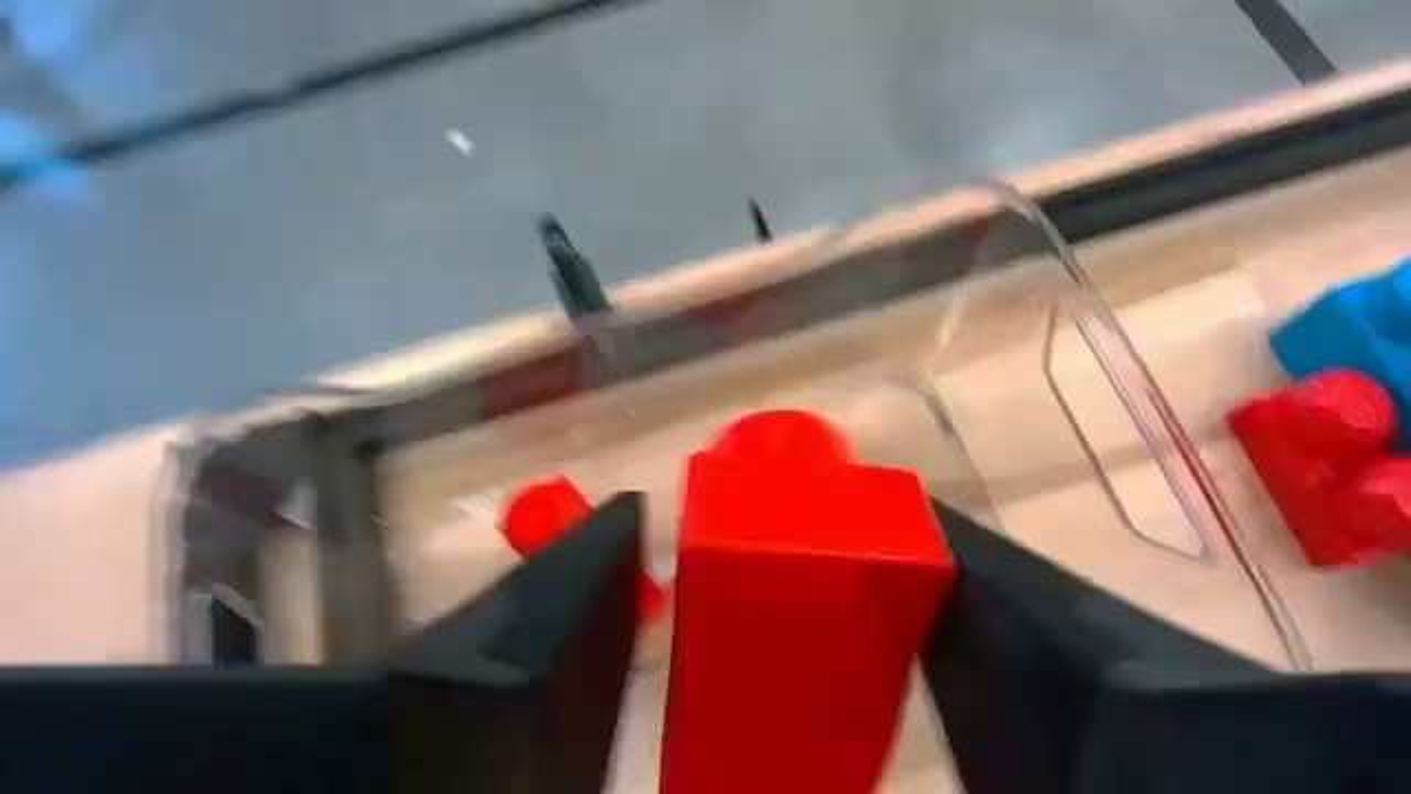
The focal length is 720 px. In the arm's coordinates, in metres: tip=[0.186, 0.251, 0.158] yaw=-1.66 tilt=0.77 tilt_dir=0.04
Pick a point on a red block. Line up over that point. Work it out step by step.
Red block: at (796, 596)
Spot straight below the gripper: (776, 527)
Offset right in the image ≈ 0.003 m
Offset up in the image ≈ -0.015 m
Image right, in the arm's axes = (cos(yaw), sin(yaw)) = (cos(-1.66), sin(-1.66)) = (-0.089, -0.996)
Image up, in the arm's axes = (-sin(yaw), cos(yaw)) = (0.996, -0.089)
Move = offset right * image right + offset up * image up = 0.003 * (-0.089, -0.996) + (-0.015) * (0.996, -0.089) = (-0.015, -0.002) m
New position = tip + move = (0.186, 0.251) + (-0.015, -0.002) = (0.171, 0.249) m
Distance to move = sqrt((-0.015)^2 + (-0.002)^2) = 0.015 m
Lined up before the move (within 0.02 m)? 0.015 < 0.02, so yes
